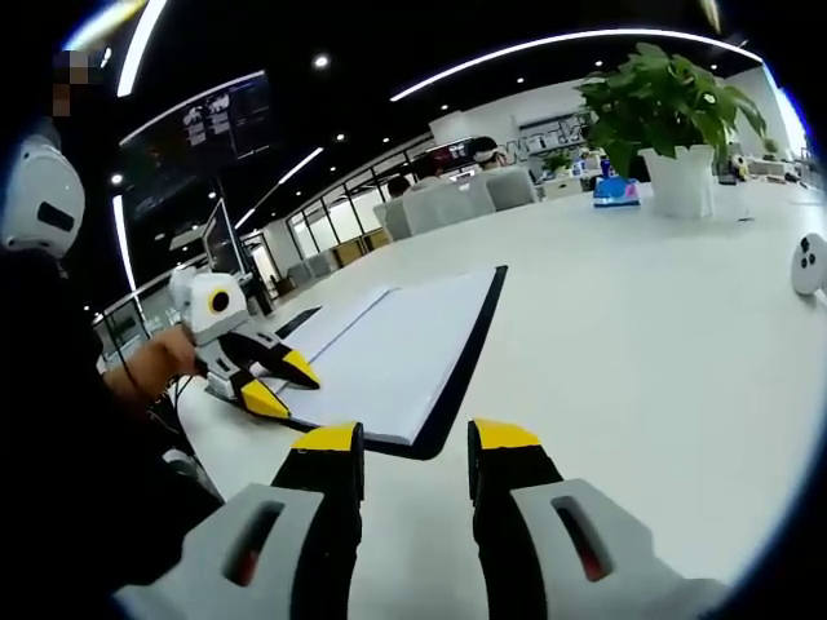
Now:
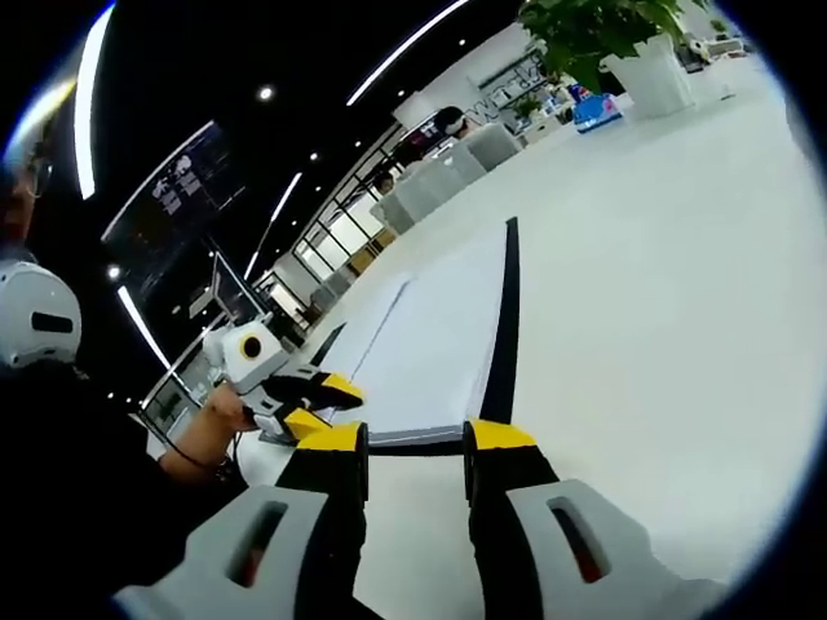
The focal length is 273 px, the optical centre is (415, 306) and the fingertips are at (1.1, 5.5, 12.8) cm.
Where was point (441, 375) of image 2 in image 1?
[399, 387]
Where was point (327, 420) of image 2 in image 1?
[275, 392]
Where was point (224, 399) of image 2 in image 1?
[177, 342]
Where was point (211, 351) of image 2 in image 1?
[177, 290]
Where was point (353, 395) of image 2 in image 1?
[311, 378]
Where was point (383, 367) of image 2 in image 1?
[345, 362]
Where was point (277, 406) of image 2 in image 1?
[233, 370]
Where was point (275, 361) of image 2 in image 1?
[237, 318]
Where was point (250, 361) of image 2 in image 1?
[214, 314]
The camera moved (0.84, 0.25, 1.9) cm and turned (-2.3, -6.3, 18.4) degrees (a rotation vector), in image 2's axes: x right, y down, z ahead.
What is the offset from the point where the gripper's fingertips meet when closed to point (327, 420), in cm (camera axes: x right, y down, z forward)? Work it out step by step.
In image 1: (275, 392)
Lens distortion: too large to triangulate
Depth by eye: about 25.2 cm
Right of the camera: about -9.0 cm
Down from the camera: about 11.7 cm
From the fingertips = (right, down, depth) - fingertips = (-9.0, 11.7, 25.2) - (1.1, 5.5, 12.8) = (-10.1, 6.2, 12.4) cm
If I closed now, would that point be between the fingertips? no
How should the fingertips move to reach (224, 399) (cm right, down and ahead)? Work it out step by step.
In image 1: (177, 342)
Lens distortion: too large to triangulate
Depth by eye: about 24.3 cm
Right of the camera: about -21.9 cm
Down from the camera: about 10.8 cm
From the fingertips = (right, down, depth) - fingertips = (-21.9, 10.8, 24.3) - (1.1, 5.5, 12.8) = (-23.0, 5.3, 11.5) cm
If I closed now, would that point be between the fingertips? no
